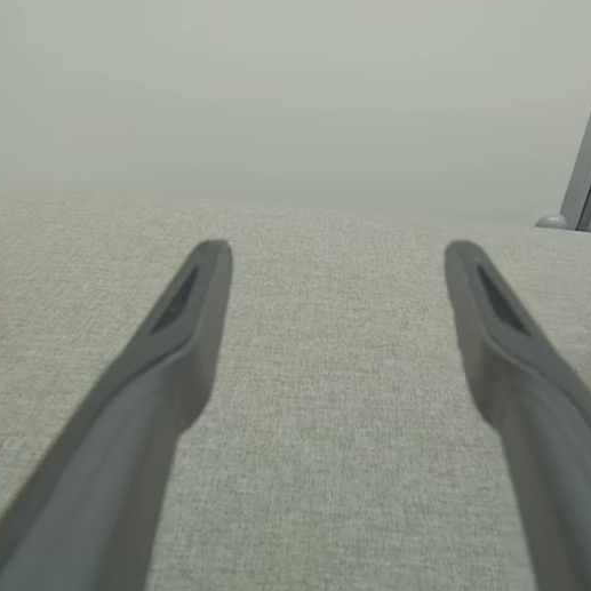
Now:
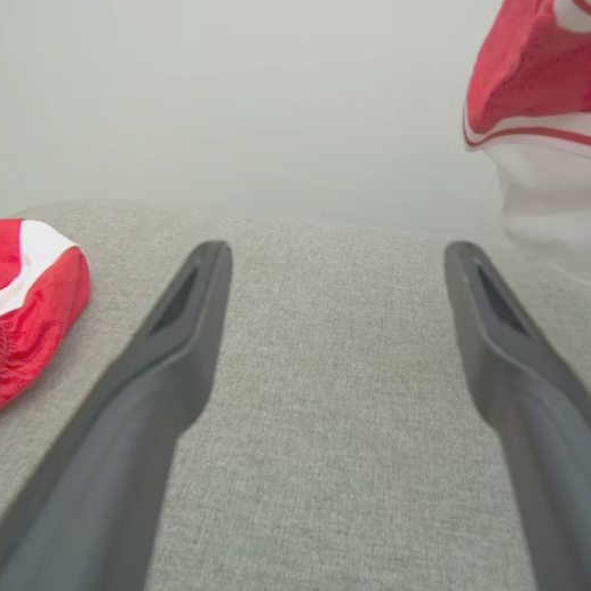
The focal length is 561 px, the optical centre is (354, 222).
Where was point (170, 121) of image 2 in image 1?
[85, 102]
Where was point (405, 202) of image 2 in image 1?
[342, 181]
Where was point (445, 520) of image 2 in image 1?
[352, 546]
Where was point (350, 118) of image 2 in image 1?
[279, 93]
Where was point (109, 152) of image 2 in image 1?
[19, 138]
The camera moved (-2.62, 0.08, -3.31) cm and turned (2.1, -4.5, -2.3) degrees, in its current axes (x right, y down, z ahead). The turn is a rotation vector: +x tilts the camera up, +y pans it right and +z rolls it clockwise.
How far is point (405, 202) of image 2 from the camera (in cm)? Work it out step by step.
Match in image 1: (342, 181)
Lens distortion: small
With the camera's turn undone = (342, 181) rotated by (-2.1, 4.5, 2.3) degrees = (387, 202)
Disparity in x = 387 - 405 = -18 px
Pixels from centre = 387 - 354 = 33 px
Depth = (focal length * move right - pixels from centre * move ahead) / disparity = (561 * (-2.62) - 33 * (-3.31)) / (-18) = (-1469.82 - (-109.23)) / (-18) = -1360.59 / (-18) = 75.6 cm
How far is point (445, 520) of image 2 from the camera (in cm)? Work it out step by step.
Match in image 1: (352, 546)
Lens distortion: small
With the camera's turn undone = (352, 546) rotated by (-2.1, 4.5, 2.3) degrees = (383, 575)
Disparity in x = 383 - 445 = -62 px
Pixels from centre = 383 - 354 = 29 px
Depth = (focal length * move right - pixels from centre * move ahead) / disparity = (561 * (-2.62) - 29 * (-3.31)) / (-62) = (-1469.82 - (-95.99)) / (-62) = -1373.83 / (-62) = 22.2 cm
